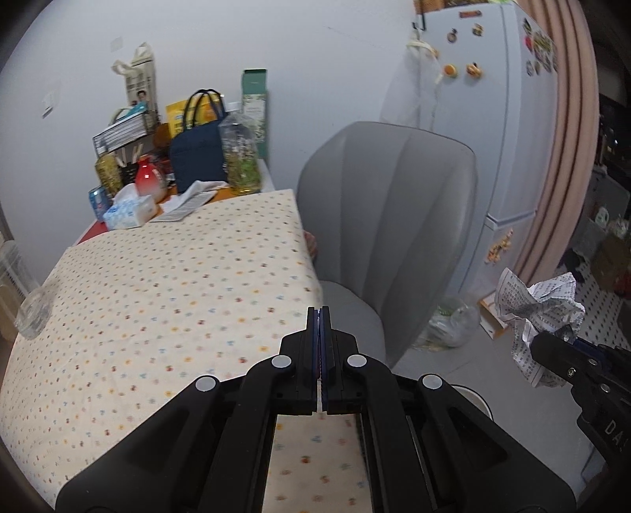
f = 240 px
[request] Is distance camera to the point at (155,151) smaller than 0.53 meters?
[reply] No.
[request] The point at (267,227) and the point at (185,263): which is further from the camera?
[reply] point at (267,227)
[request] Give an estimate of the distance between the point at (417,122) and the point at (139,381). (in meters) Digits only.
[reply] 1.247
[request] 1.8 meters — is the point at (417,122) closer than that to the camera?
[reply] Yes.
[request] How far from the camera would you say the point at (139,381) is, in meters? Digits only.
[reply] 0.192
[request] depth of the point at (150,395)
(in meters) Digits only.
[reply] 0.180
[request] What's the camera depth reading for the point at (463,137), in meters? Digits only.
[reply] 0.741
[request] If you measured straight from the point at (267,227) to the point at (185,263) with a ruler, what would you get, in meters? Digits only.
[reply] 0.162
